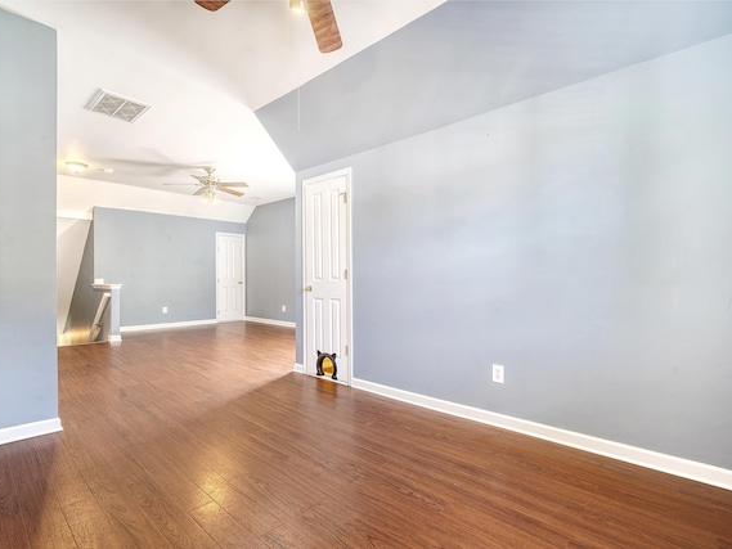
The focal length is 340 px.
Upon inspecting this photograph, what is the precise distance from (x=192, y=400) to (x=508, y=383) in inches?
105

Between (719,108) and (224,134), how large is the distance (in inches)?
175

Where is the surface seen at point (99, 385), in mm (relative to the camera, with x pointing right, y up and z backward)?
(-2724, -1131, -3350)

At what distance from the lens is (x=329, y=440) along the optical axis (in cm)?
231

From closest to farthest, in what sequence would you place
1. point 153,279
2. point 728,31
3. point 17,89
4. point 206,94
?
point 728,31 < point 17,89 < point 206,94 < point 153,279

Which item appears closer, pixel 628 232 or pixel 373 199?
pixel 628 232

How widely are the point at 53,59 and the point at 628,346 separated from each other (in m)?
4.40

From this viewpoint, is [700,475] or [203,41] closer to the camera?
[700,475]

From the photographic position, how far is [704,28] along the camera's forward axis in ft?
6.13

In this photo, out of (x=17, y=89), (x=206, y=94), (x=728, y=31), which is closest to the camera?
(x=728, y=31)

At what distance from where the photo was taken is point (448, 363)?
284cm

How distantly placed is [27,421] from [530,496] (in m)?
3.22

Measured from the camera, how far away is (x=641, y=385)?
6.84 feet

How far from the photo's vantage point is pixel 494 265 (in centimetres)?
262

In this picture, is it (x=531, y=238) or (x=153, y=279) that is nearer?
(x=531, y=238)

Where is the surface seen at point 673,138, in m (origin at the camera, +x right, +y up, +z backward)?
(1.73, 0.77, -2.00)

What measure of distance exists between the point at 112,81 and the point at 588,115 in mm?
3935

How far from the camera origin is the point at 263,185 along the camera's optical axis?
664cm

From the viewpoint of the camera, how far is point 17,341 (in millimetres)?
2261

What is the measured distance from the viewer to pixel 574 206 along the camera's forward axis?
2292mm

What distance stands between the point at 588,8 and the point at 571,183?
0.95 m

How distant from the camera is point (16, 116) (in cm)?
227

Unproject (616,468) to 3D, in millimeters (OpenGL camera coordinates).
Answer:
(1436, -1118, -2025)
